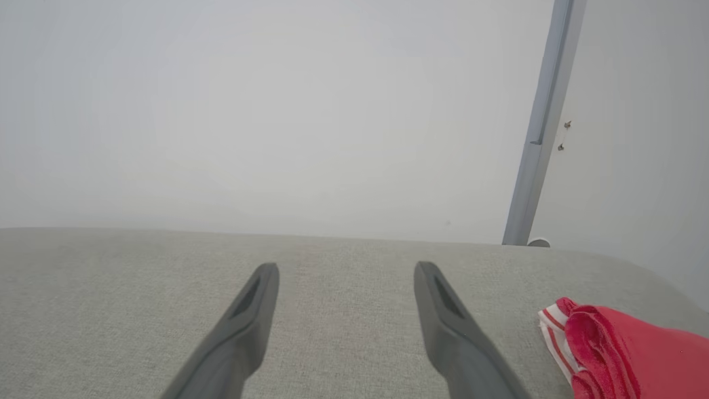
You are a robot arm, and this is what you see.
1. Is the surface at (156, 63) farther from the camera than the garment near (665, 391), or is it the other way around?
surface at (156, 63)
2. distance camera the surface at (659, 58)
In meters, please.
0.546
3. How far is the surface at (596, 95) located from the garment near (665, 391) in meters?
0.528
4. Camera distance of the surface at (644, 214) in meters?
0.650
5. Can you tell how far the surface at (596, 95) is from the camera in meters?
0.572
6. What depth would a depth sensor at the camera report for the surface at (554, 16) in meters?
0.506
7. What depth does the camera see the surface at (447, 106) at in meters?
0.560
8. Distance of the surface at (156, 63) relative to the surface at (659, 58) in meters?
0.812
